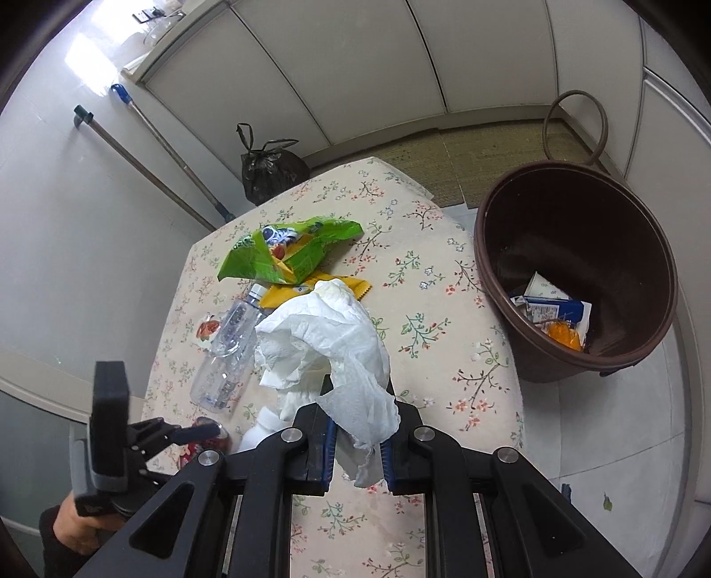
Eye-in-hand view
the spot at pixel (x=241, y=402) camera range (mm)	331
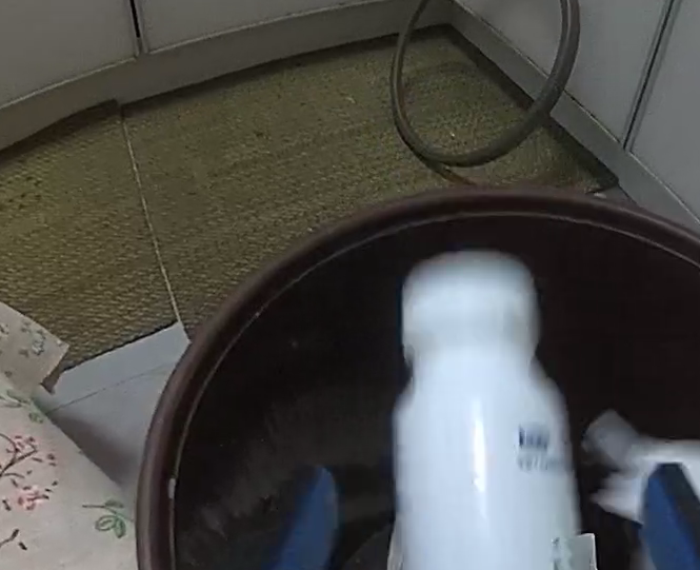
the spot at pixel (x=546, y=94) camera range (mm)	571
